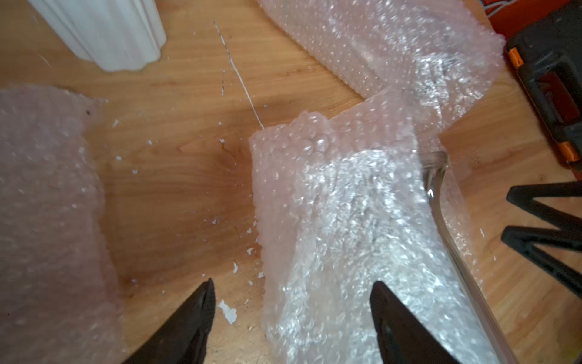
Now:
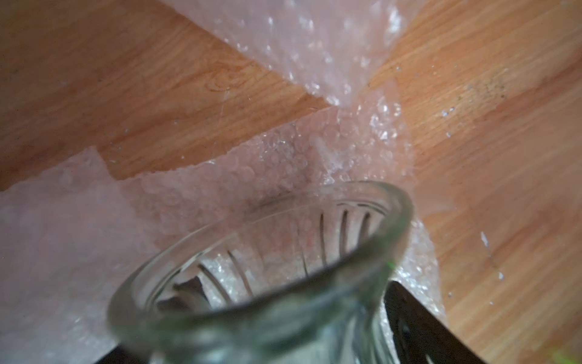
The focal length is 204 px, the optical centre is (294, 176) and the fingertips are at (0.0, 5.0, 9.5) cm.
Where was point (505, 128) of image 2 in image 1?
[483, 177]
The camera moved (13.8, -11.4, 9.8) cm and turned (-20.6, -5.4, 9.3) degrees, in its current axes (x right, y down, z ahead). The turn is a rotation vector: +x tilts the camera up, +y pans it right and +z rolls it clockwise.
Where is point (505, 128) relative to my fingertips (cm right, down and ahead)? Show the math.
In image 1: (483, 177)
Lens distortion: small
Corrected for the turn = (483, 177) rotated by (20.6, 5.4, -9.3) degrees = (536, 56)
Parallax in y = 56 - 128 = -72 px
Pixels from centre = 56 - 176 = -120 px
Depth = (focal length * move down - pixels from centre * move ahead) / parallax = (204 * (-11.4) - (-120) * 9.8) / (-72) = (-2325.6 - (-1176)) / (-72) = -1149.6 / (-72) = 16.0 cm
Right of the camera ~ 16.6 cm
Down from the camera ~ -3.5 cm
Offset = (right, down, depth) - fingertips = (16.6, -3.5, 16.0) - (0.0, 5.0, 9.5) = (16.6, -8.5, 6.5) cm
Between the fingers? no
